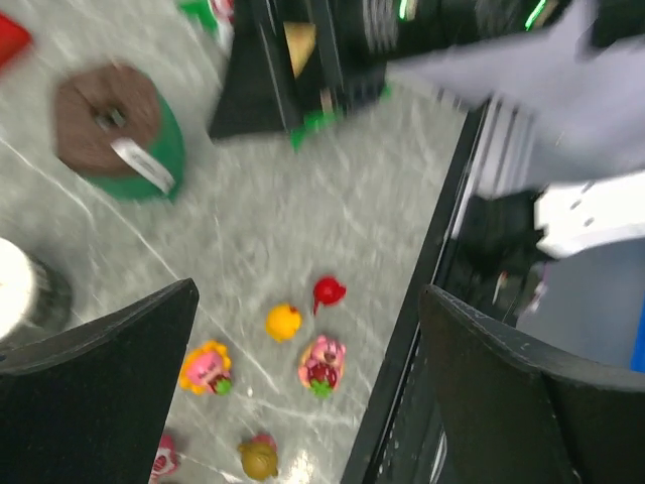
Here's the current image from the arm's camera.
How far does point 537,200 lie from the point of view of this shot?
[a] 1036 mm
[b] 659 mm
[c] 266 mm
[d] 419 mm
d
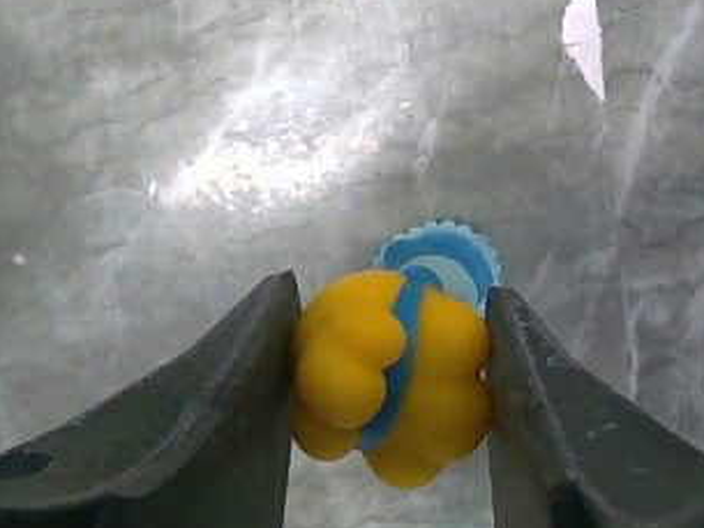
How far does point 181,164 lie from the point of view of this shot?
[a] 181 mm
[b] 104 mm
a
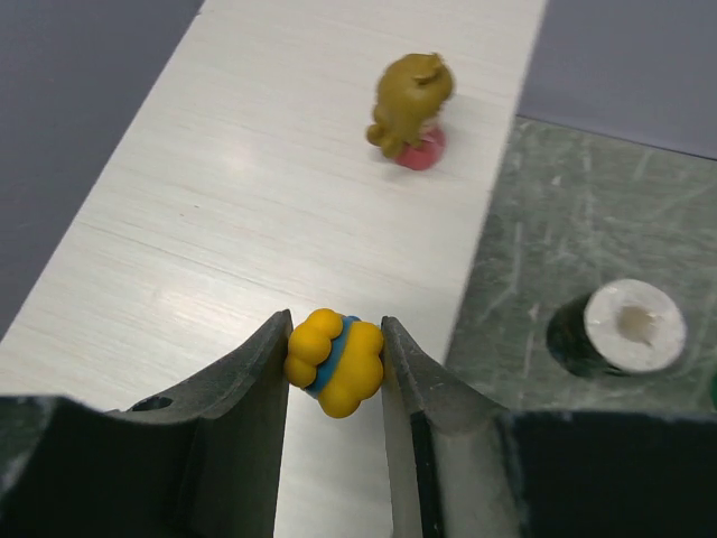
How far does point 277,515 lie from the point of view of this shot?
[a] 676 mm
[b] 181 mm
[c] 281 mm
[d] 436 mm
b
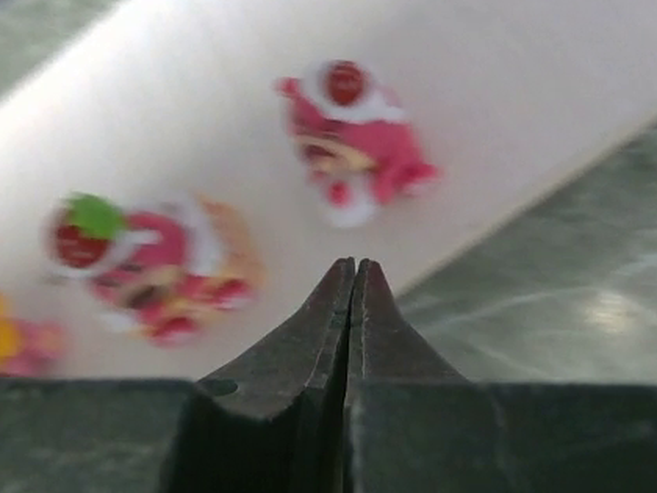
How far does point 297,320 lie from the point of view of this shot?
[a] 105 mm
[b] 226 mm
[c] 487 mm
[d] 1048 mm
a
